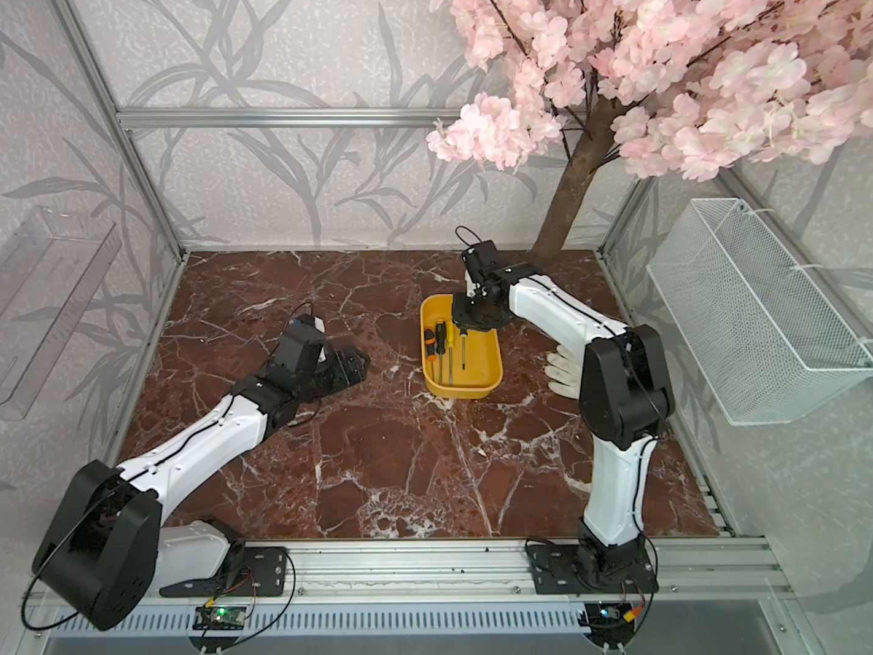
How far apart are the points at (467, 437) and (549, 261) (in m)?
0.440
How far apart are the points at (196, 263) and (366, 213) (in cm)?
47.1
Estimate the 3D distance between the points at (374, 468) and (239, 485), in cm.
25.4
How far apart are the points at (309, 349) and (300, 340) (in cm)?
2.5
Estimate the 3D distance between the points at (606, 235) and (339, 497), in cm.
96.2
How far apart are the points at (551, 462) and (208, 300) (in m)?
0.853
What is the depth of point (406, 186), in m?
1.128
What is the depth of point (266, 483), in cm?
84.3
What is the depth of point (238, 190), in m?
1.129
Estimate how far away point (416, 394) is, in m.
0.959
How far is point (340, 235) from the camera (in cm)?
123.9
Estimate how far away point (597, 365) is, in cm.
52.7
